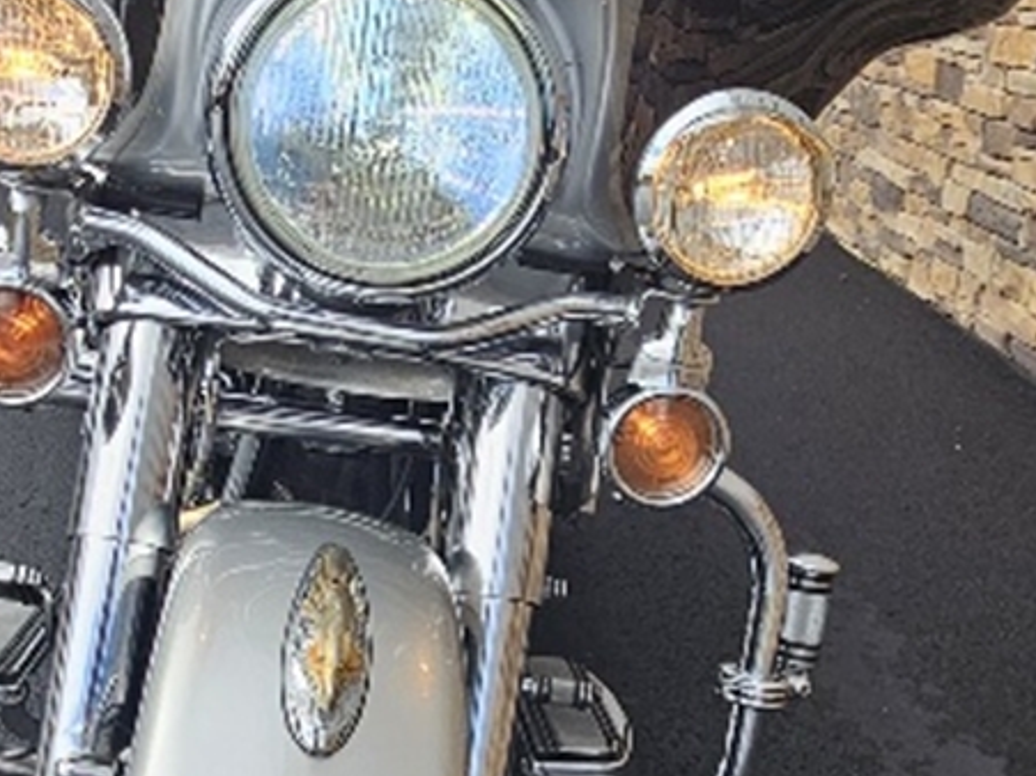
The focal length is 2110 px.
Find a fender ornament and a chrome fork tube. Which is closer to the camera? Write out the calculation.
Fender ornament: at (327, 655), depth ≈ 115.7 cm
Chrome fork tube: at (95, 627), depth ≈ 131.0 cm
Comparison: 115.7 < 131.0
Closer: fender ornament
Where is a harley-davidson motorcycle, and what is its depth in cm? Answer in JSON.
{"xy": [331, 308], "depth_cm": 127.0}
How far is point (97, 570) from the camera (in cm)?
131.2
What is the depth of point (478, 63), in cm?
115.6
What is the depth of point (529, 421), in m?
1.328
